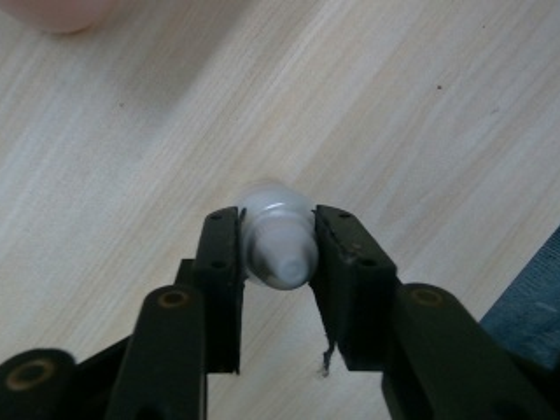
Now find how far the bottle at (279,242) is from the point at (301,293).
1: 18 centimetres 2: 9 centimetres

2

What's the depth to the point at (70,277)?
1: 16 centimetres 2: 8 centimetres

1

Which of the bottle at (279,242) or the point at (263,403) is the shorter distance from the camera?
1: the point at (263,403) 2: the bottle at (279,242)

2

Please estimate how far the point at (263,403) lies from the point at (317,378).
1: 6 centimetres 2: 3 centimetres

2

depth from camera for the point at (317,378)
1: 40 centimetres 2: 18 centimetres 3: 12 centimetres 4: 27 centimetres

2

